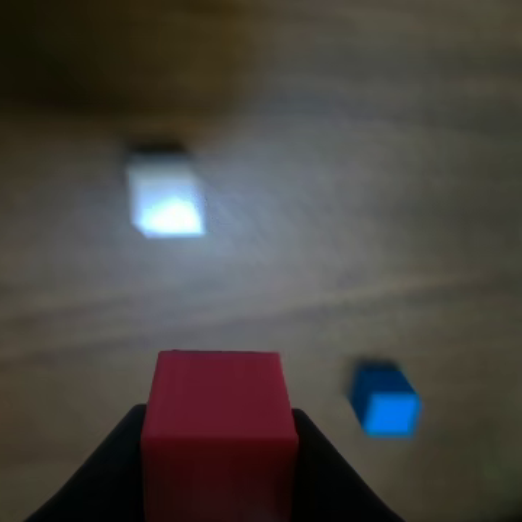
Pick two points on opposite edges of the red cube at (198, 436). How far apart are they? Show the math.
Physical size ≈ 2.6 cm
Edges: (142, 436), (296, 436)
Size in the image = 296 - 142 = 154 px
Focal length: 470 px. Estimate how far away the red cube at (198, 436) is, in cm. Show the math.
Depth = focal length × physical size / size in the image = 470 × 2.6 / 154 = 7.9 cm
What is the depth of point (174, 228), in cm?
19.9
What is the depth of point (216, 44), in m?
0.19
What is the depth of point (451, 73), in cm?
20.6
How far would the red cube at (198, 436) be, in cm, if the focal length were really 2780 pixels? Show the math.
Depth = focal length × physical size / size in the image = 2780 × 2.6 / 154 = 46.9 cm
